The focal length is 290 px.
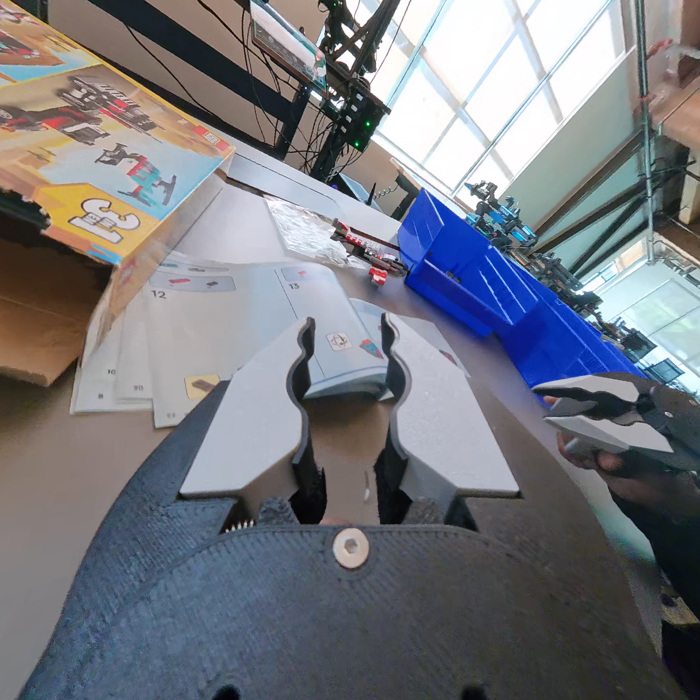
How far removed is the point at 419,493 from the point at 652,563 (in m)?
0.479

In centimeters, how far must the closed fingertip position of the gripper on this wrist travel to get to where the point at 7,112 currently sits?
21.0

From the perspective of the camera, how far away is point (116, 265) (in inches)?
5.26

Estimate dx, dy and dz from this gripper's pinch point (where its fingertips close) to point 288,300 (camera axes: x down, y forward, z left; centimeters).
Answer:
(-2.3, 8.0, 4.9)

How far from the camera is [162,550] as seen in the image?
0.054m

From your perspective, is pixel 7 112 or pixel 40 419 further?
pixel 7 112

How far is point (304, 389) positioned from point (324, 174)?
1824 mm

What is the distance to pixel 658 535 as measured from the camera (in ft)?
0.985

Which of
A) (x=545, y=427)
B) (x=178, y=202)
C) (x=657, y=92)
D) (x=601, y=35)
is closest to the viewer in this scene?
(x=178, y=202)

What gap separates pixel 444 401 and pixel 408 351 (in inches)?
1.04

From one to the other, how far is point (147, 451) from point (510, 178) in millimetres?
5009

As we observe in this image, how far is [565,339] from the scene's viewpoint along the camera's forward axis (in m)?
0.459

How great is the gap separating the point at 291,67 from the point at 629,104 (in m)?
5.109

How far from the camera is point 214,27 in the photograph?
5.448ft

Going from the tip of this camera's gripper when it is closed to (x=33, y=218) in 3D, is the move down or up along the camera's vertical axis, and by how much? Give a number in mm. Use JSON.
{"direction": "up", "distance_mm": 41}

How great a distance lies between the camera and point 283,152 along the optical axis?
2.006 meters

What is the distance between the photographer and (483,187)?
2.324 m

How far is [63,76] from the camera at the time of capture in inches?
8.19

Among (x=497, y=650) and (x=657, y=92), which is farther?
(x=657, y=92)

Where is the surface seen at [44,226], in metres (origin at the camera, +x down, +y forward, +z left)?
(-0.052, 0.124, 0.129)

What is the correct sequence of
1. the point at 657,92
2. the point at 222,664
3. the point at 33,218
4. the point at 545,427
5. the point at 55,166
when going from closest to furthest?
the point at 222,664 → the point at 33,218 → the point at 55,166 → the point at 545,427 → the point at 657,92

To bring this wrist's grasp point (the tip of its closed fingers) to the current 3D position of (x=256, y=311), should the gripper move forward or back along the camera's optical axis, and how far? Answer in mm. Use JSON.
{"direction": "forward", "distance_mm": 69}

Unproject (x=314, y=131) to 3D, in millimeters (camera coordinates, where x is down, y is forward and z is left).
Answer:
(-1686, 2269, 275)

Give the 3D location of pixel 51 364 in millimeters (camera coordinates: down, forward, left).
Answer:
(6, 127, 130)

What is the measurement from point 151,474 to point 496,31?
385.8cm

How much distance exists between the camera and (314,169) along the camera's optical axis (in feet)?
5.437

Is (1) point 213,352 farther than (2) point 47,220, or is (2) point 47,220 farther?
(1) point 213,352
